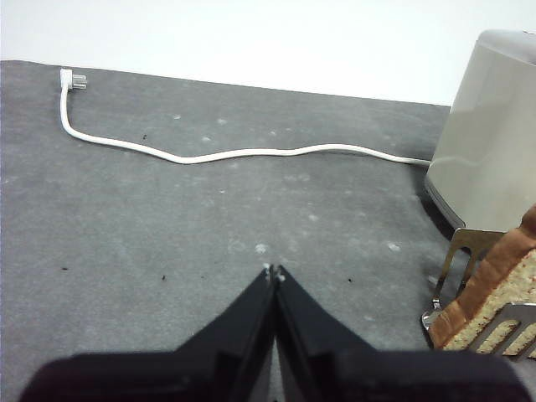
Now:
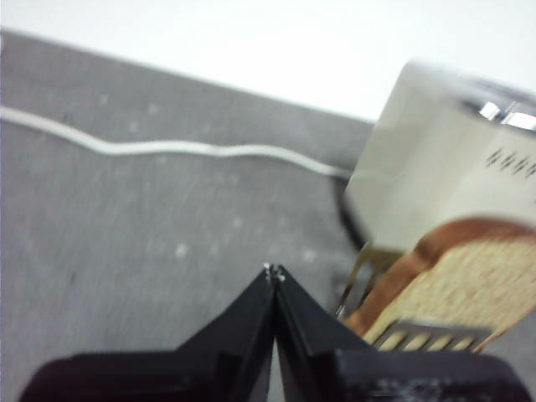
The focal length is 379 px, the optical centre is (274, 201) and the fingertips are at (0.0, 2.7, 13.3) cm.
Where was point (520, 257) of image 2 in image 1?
out of view
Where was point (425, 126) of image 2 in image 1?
[510, 100]
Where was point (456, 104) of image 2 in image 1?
out of view
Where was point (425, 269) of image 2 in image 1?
out of view
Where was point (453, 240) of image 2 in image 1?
out of view
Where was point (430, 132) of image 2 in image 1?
[518, 104]
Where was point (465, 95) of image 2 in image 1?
out of view
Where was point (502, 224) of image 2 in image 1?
out of view
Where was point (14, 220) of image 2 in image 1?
[108, 230]
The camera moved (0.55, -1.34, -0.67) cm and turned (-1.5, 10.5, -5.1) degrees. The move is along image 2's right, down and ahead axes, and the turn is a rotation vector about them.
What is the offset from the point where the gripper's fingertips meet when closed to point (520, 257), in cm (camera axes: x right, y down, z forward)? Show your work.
Match in image 1: out of view, so can't triangulate
Estimated depth ≈ 21.5 cm
Right of the camera ≈ 13.8 cm
Down from the camera ≈ 3.1 cm
Offset = (right, down, depth) - fingertips = (13.8, 3.1, 21.5) - (0.0, 2.7, 13.3) = (13.8, 0.4, 8.2) cm
Would the fingertips close on that exact spot? no
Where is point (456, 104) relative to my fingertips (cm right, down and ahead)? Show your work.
Match in image 1: out of view, so can't triangulate
Estimated depth ≈ 30.2 cm
Right of the camera = (x - centre x) · depth / focal length = (456 - 274) · 30.2 / 379 = 14.5 cm
Down from the camera = (y - centre y) · depth / focal length = (104 - 201) · 30.2 / 379 = -7.7 cm
Offset = (right, down, depth) - fingertips = (14.5, -7.7, 30.2) - (0.0, 2.7, 13.3) = (14.5, -10.4, 16.9) cm
Would the fingertips close on that exact spot? no
